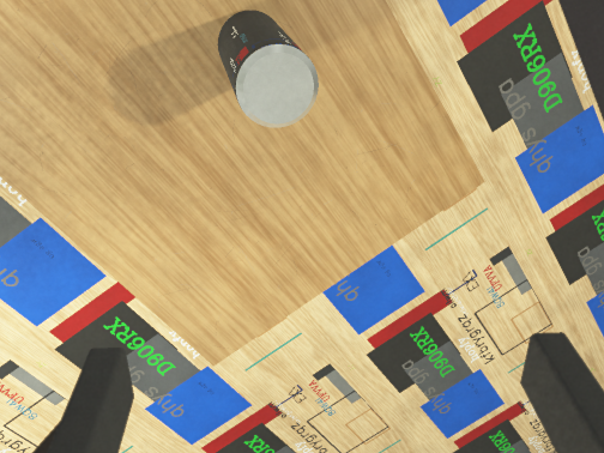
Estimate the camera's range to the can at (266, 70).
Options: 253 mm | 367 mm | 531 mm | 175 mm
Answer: 367 mm
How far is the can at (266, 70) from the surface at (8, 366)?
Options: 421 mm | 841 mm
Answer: 421 mm
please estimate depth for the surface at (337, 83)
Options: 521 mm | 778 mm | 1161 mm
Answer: 521 mm
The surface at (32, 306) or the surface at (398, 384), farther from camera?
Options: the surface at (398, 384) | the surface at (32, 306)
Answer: the surface at (398, 384)
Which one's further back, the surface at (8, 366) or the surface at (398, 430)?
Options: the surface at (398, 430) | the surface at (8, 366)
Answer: the surface at (398, 430)
